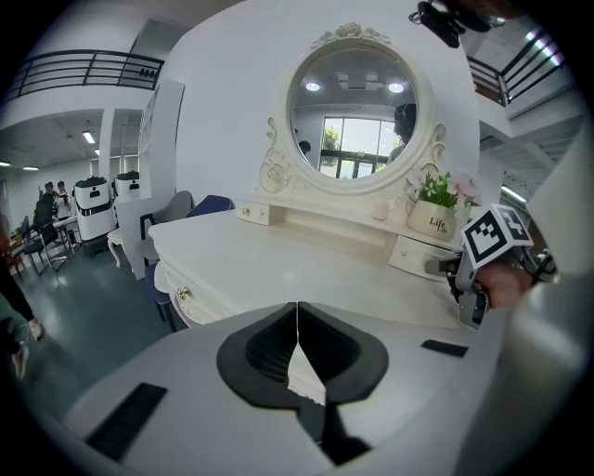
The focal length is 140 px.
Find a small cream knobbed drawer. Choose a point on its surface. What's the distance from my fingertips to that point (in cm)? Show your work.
Where the fingertips would meet: pixel (304, 301), depth ≈ 11.0 cm
Small cream knobbed drawer: pixel (261, 214), depth ≈ 47.1 cm
Forward = object depth - fingertip depth = 47.1 - 11.0 = 36.1 cm
Right of the fingertips ≈ -12.5 cm
Down from the fingertips ≈ -12.9 cm
Total distance = √(forward² + right² + down²) = √(36.1² + (-12.5)² + (-12.9)²) = 40.3 cm
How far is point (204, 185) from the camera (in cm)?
83.3
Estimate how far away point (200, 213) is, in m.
0.789
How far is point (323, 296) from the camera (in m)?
0.205
